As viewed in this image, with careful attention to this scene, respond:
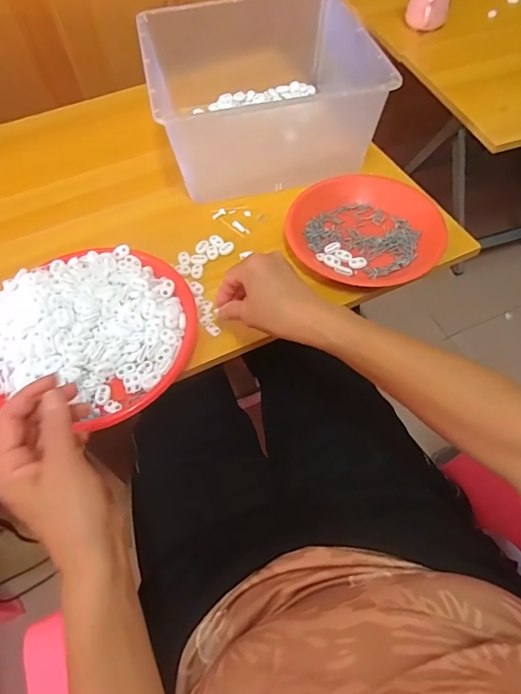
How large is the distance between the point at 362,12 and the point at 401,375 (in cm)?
101.1

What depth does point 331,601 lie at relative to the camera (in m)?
0.338

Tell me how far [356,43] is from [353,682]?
0.708m

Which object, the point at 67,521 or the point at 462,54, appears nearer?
the point at 67,521

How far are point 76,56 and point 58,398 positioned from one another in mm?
849

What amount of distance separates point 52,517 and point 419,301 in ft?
3.216

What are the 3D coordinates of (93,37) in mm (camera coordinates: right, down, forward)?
(-324, -602, 879)

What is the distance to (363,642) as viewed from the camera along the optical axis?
0.988ft

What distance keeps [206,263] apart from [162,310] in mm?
103

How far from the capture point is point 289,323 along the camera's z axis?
421 millimetres

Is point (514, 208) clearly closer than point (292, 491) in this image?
No

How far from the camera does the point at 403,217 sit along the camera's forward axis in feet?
2.013

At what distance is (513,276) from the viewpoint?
1140 mm

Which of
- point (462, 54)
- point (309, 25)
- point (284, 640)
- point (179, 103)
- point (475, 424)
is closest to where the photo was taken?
point (284, 640)

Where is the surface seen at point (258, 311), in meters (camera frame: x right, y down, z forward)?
(-0.002, -0.033, 0.431)

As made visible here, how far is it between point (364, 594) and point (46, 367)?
0.363 metres

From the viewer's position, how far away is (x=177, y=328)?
51.0 cm

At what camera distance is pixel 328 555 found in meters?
0.377

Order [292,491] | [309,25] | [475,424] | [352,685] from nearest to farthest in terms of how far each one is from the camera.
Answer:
1. [352,685]
2. [475,424]
3. [292,491]
4. [309,25]

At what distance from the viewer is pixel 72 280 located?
1.709 feet

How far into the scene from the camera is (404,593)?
12.96 inches

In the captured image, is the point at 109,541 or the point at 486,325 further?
the point at 486,325

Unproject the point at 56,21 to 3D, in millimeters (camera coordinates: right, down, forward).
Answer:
(-374, -597, 829)
